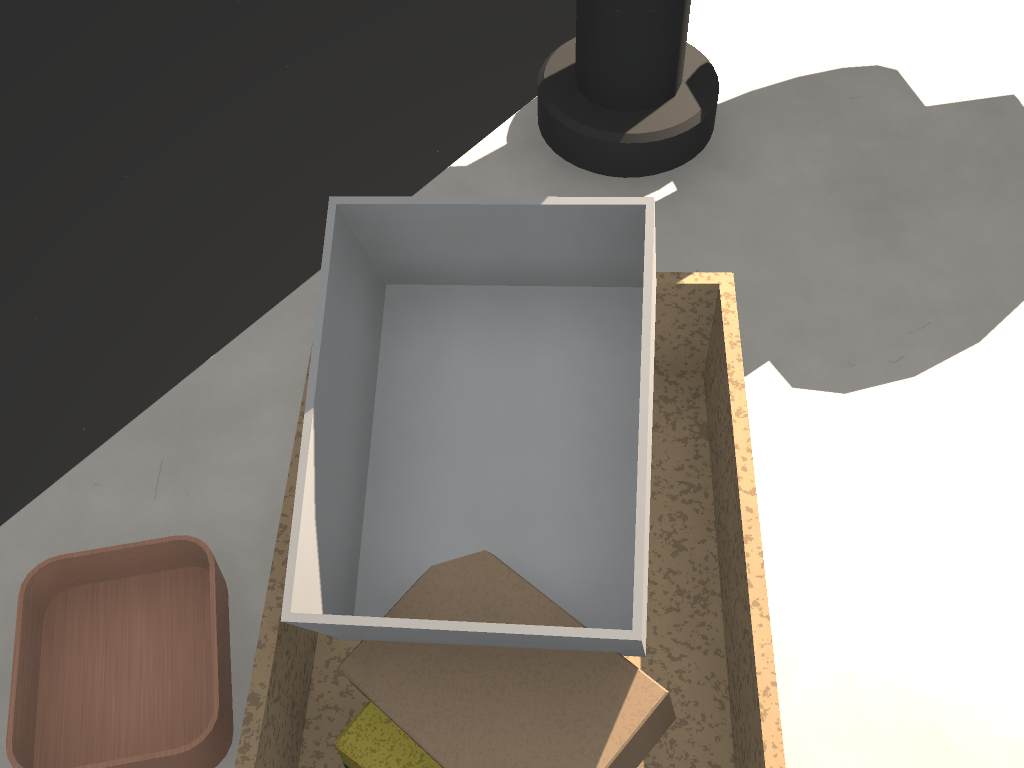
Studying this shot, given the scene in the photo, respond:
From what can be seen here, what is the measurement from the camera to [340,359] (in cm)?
46.0

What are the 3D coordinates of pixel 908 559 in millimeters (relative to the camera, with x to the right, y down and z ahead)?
(189, 83, 556)

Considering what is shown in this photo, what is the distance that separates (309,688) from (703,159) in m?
0.405

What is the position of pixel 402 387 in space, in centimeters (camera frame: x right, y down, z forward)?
(-4.8, 0.2, 51.5)

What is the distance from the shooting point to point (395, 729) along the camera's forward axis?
48.1 cm

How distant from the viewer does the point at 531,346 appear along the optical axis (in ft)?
1.682

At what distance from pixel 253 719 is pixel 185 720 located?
91 millimetres

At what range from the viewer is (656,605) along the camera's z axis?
541 millimetres

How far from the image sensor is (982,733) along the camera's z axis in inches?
19.84

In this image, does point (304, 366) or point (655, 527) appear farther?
point (304, 366)

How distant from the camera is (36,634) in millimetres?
533

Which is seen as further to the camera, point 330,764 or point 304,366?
point 304,366

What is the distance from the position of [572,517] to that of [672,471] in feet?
0.369

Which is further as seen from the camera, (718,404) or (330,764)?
(718,404)

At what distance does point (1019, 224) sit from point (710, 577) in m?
0.310

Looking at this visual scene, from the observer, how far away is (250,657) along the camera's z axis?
53.4 centimetres

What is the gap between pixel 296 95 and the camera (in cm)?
215.8
